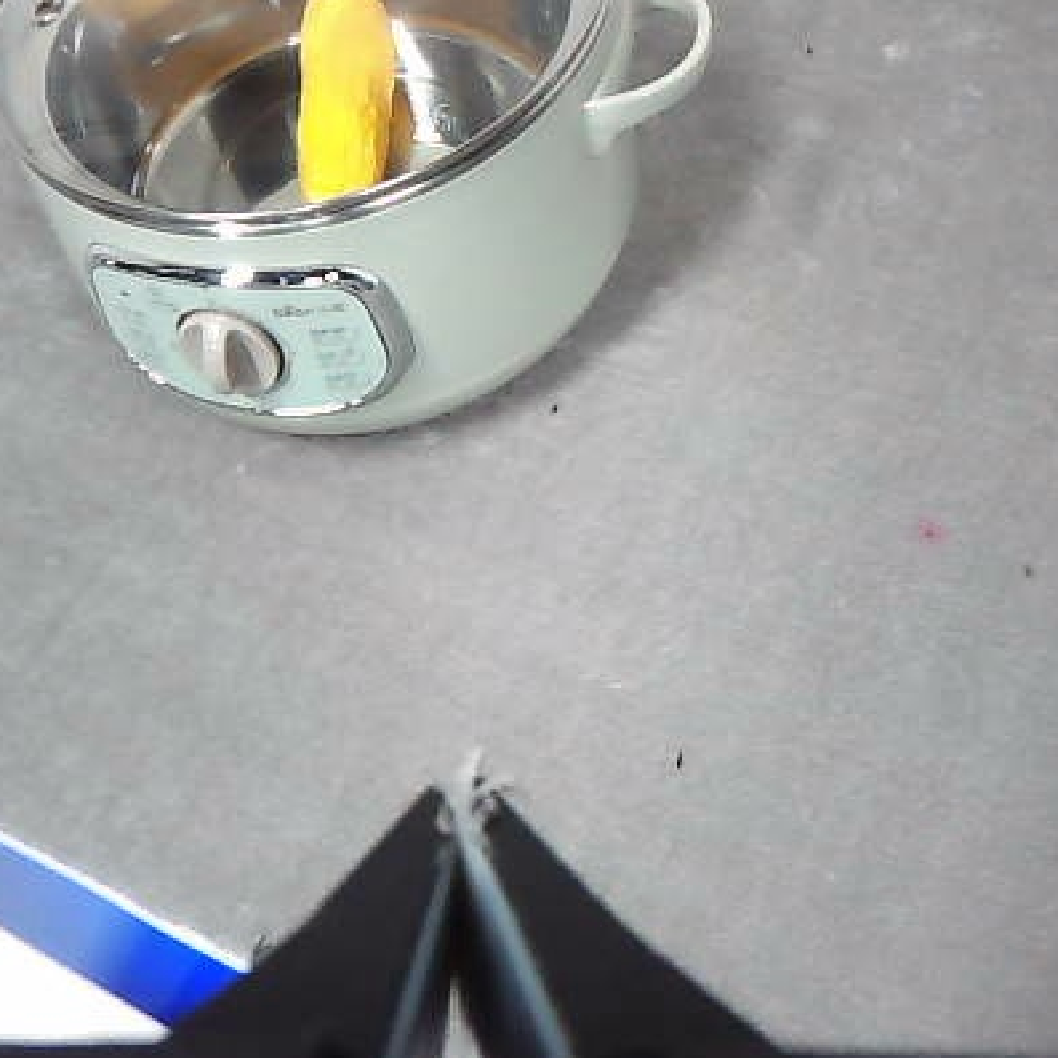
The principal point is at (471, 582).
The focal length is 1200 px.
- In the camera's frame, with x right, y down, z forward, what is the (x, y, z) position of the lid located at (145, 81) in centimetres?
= -14.2, -21.8, 52.5
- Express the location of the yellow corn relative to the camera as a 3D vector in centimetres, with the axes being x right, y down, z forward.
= -5.3, -18.3, 48.8
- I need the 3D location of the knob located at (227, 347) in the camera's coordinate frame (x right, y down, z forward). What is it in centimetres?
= -8.8, -8.5, 43.5
